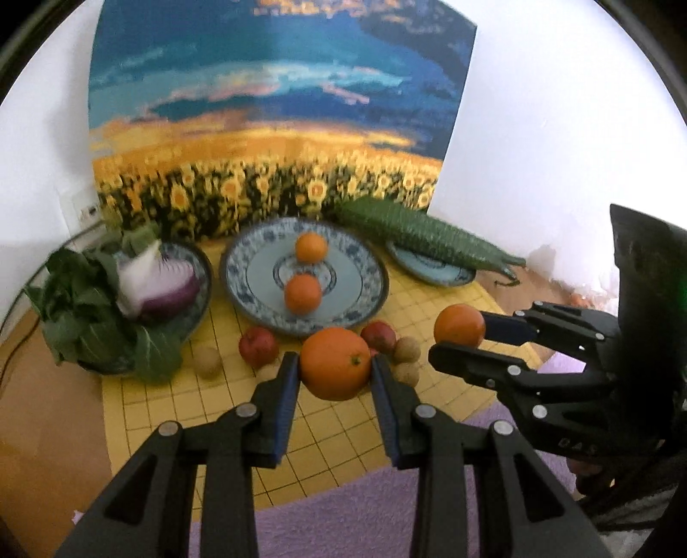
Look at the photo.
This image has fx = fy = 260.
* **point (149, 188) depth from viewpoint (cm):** 22.5
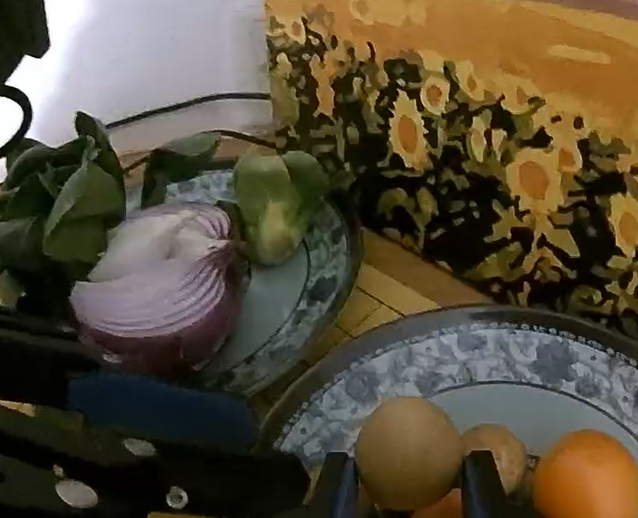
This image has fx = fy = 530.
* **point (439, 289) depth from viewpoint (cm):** 23.8
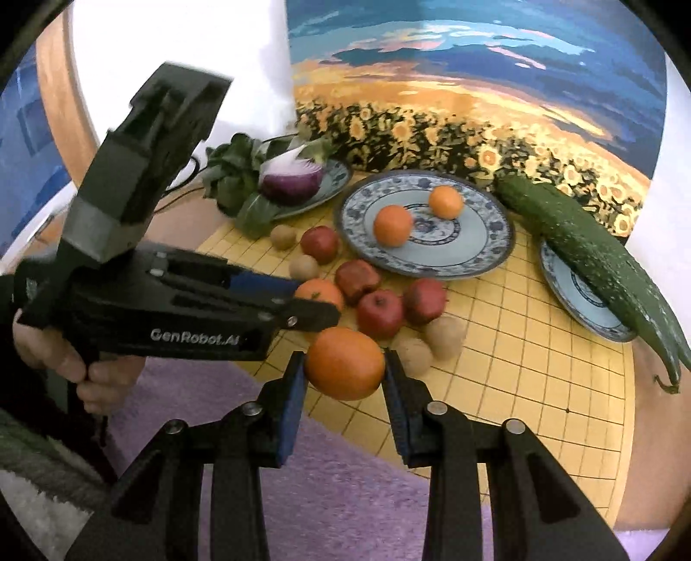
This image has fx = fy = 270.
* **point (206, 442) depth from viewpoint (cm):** 6.3
